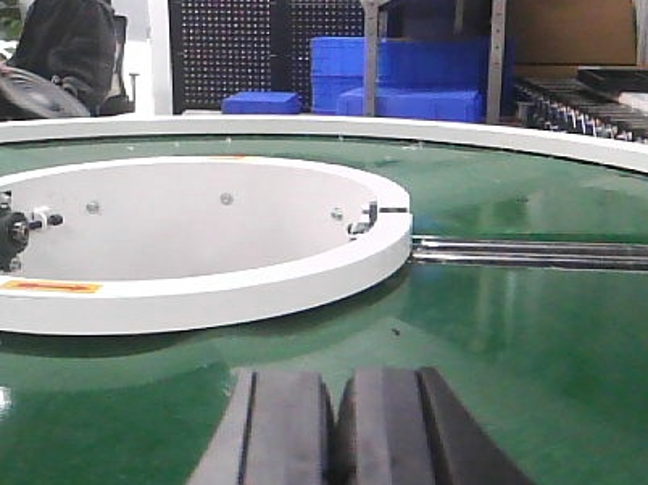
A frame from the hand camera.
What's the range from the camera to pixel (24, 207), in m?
It's 1.07 meters away.
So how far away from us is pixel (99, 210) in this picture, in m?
Pixel (99, 210) sits about 1.18 meters away.
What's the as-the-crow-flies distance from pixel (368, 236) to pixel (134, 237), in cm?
Straight line: 52 centimeters.
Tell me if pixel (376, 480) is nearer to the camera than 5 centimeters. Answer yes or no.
No.
